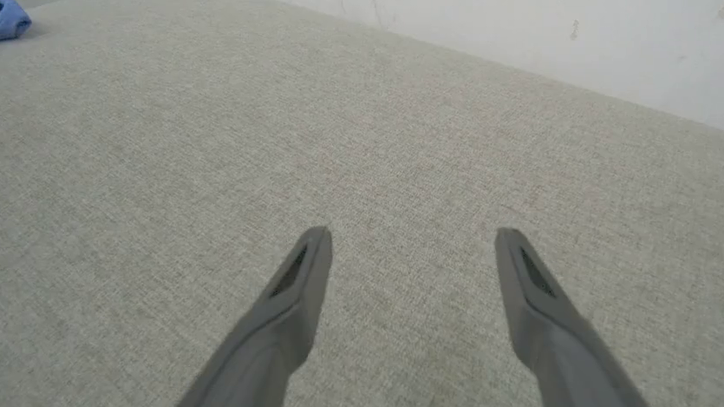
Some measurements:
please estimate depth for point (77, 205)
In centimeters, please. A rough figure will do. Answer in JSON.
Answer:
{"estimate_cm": 20}
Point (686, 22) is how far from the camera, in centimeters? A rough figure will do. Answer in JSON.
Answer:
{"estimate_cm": 35}
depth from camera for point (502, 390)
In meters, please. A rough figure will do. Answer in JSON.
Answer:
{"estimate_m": 0.13}
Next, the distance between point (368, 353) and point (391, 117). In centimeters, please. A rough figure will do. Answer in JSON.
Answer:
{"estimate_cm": 15}
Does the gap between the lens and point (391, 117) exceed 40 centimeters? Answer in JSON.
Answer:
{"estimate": false}
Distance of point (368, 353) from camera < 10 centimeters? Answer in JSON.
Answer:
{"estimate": false}
